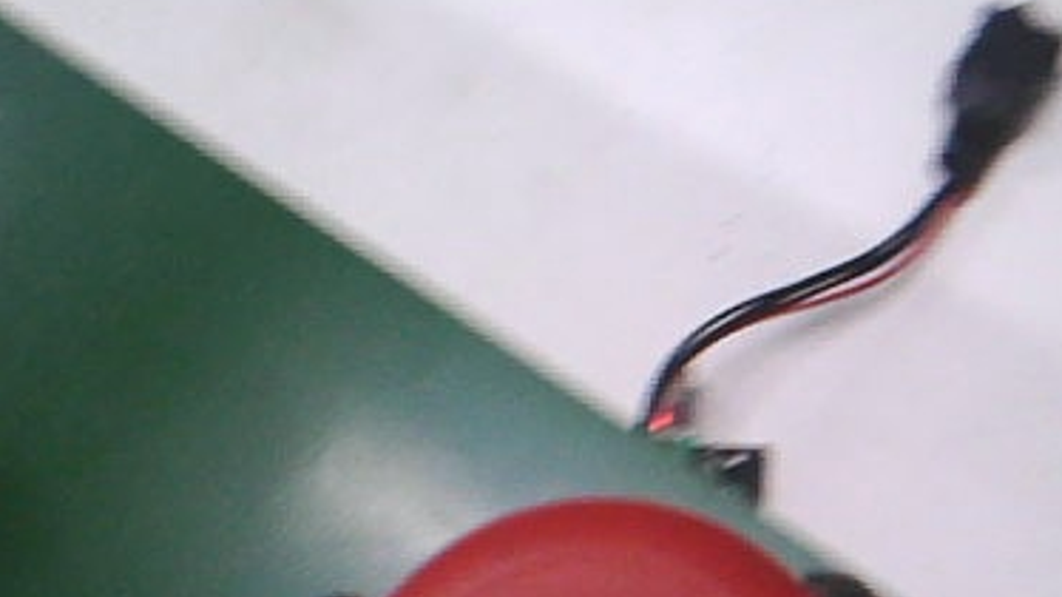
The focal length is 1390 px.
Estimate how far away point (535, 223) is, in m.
0.323
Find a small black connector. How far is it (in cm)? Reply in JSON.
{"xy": [1009, 63], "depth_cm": 29.8}
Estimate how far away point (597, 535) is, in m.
0.091
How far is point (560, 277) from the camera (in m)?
0.316
